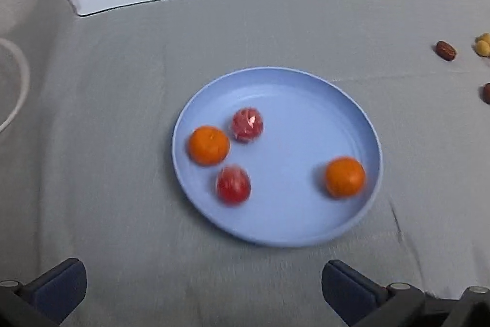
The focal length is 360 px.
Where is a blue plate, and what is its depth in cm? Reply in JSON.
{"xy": [313, 122], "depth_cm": 36.5}
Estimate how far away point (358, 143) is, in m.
0.34
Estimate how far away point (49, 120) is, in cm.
37.4
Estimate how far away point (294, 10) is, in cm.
47.6
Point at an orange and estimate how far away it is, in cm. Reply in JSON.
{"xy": [207, 145], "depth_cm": 33.4}
